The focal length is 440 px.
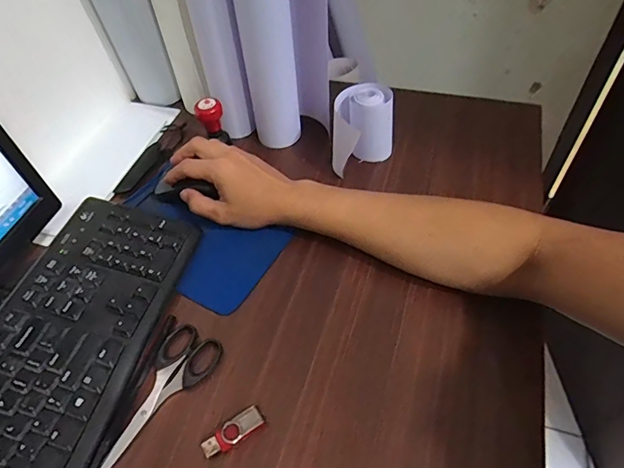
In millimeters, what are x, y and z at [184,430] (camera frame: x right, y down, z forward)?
(-107, 165, 369)

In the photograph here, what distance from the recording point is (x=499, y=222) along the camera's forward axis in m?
0.41

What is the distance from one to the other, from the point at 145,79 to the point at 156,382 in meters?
0.47

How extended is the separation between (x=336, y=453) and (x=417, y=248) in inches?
7.75

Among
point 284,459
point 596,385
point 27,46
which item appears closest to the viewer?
point 284,459

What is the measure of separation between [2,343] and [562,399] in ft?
3.94

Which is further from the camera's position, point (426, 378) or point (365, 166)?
point (365, 166)

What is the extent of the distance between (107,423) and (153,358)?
0.06 m

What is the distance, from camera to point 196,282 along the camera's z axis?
1.511ft

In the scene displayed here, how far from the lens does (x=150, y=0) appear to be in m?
0.55

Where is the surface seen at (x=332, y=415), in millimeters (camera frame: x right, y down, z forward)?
(17, 154, 378)

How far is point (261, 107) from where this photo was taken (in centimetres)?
57.1

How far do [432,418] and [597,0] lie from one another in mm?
604

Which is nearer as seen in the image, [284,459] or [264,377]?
[284,459]

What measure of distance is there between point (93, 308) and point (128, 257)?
63mm

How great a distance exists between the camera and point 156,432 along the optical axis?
37.0 cm

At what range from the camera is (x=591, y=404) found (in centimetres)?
109.1

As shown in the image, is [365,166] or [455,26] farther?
[455,26]

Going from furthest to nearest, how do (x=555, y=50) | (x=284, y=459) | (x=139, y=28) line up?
(x=555, y=50) > (x=139, y=28) > (x=284, y=459)

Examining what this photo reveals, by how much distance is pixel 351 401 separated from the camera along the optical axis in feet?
1.26

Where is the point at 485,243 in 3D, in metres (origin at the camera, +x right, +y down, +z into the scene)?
(0.158, 0.009, 0.409)

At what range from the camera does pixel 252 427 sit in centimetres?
36.9

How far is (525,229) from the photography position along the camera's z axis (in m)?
0.40
